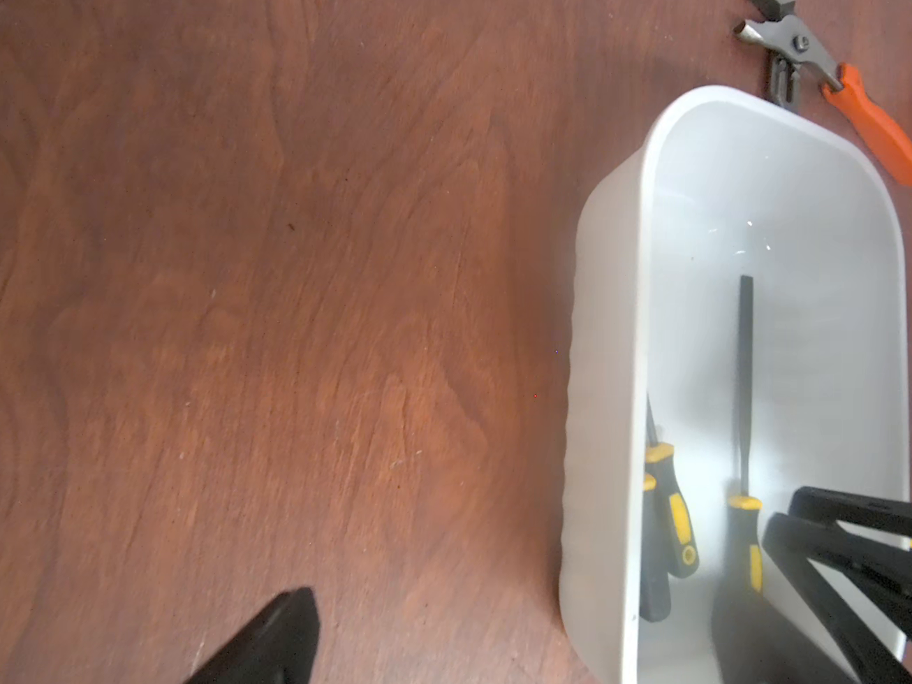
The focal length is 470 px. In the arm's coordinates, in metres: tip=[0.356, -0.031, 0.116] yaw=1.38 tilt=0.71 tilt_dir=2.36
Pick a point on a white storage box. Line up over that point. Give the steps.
White storage box: pixel (745, 191)
Where the gripper would land: (411, 485)
Offset right in the image ≈ 0.173 m
Offset up in the image ≈ 0.134 m
Image right, in the arm's axes = (cos(yaw), sin(yaw)) = (cos(1.38), sin(1.38)) = (0.190, 0.982)
Image up, in the arm's axes = (-sin(yaw), cos(yaw)) = (-0.982, 0.190)
Move = offset right × image right + offset up × image up = 0.173 × (0.190, 0.982) + 0.134 × (-0.982, 0.190) = (-0.099, 0.195) m
New position = tip + move = (0.356, -0.031) + (-0.099, 0.195) = (0.257, 0.164) m
Distance to move = √((-0.099)² + 0.195²) = 0.219 m
Lined up before moving (within 0.02 m)? 0.219 ≥ 0.02, so no
